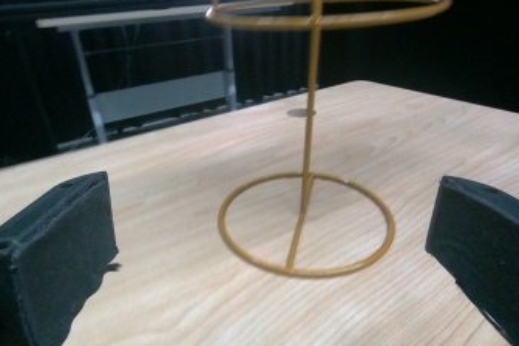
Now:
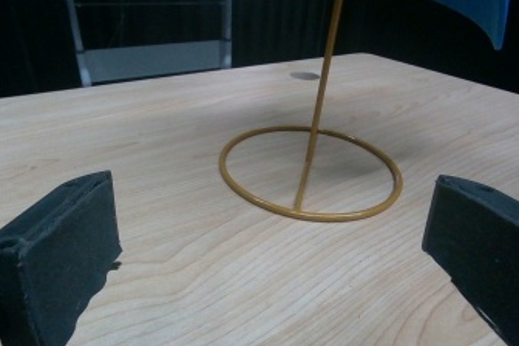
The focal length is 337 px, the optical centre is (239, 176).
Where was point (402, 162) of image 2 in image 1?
[395, 202]
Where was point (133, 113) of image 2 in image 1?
[139, 171]
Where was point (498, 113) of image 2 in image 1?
[493, 136]
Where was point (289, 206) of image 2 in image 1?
[283, 262]
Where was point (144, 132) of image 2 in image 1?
[149, 190]
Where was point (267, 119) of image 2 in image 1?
[265, 166]
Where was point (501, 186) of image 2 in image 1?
hidden
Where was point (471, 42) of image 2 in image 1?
[470, 52]
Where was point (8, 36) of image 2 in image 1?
[24, 89]
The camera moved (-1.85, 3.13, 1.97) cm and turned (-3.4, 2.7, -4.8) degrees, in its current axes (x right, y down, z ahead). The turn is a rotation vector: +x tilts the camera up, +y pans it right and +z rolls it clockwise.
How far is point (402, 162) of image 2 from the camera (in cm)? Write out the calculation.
Match in image 1: (395, 202)
Lens distortion: small
Without the rotation = (395, 202) rotated by (3.4, -2.7, 4.8) degrees = (374, 194)
Parallax in y = 194 - 162 = 32 px
Pixels from centre = 194 - 176 = 18 px
Depth = (focal length * move down - pixels from centre * move ahead) / parallax = (337 * 3.13 - 18 * 1.97) / 32 = (1054.81 - 35.46) / 32 = 1019.35 / 32 = 31.9 cm
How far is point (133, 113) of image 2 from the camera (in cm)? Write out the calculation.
Match in image 1: (139, 171)
Lens distortion: small
Without the rotation = (139, 171) rotated by (3.4, -2.7, 4.8) degrees = (123, 142)
Parallax in y = 142 - 113 = 29 px
Pixels from centre = 142 - 176 = -34 px
Depth = (focal length * move down - pixels from centre * move ahead) / parallax = (337 * 3.13 - (-34) * 1.97) / 29 = (1054.81 - (-66.98)) / 29 = 1121.79 / 29 = 38.7 cm
